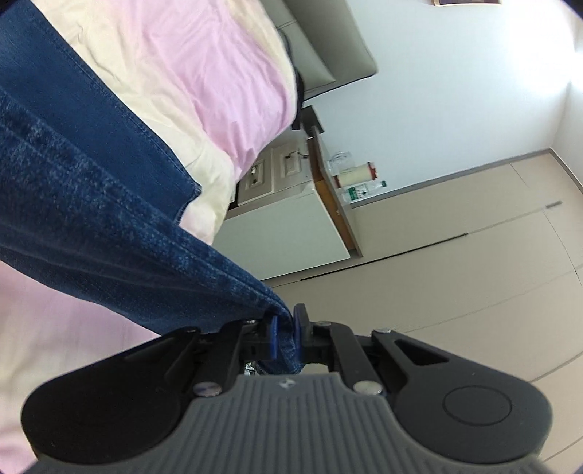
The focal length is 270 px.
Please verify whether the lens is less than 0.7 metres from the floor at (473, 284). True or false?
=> False.
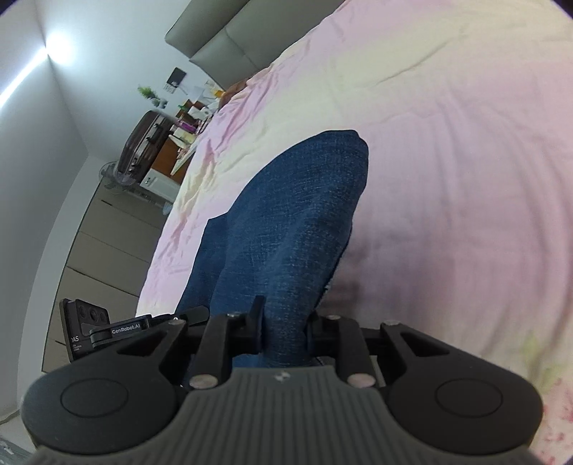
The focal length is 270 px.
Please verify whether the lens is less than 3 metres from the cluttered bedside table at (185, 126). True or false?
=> True.
